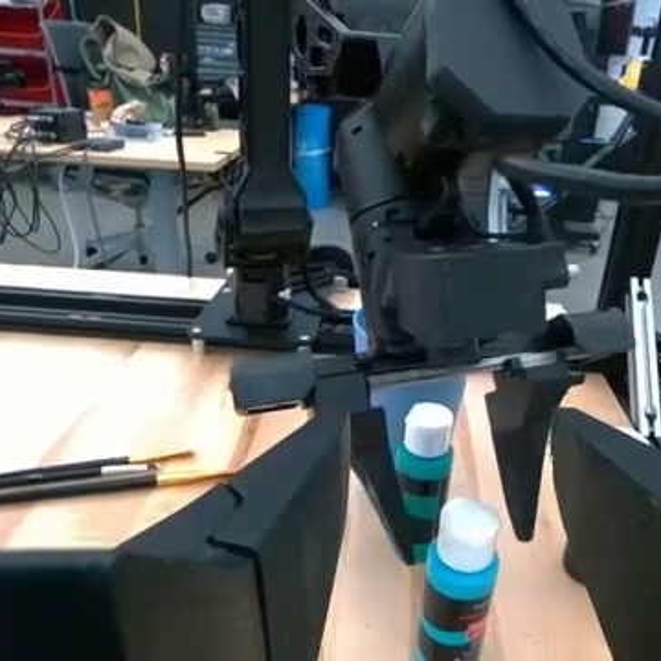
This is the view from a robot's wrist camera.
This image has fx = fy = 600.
Operator: How far ahead of the fingertips is the teal paint bottle at x=461, y=557, measured along the gripper's pointing direction, in millimetres? Tell me briefly.
Robot: Roughly 120 mm ahead of the tips.
Operator: Exercise: find the lateral displacement from the fingertips to the teal paint bottle at x=461, y=557. Answer in millimetres. Tell me briefly.
Robot: Best guess: 17 mm right.
Operator: Homework: in the wrist camera image, how far above or below the gripper axis is the teal paint bottle at x=461, y=557, in millimetres? Tell me briefly.
Robot: I'd say 129 mm down.
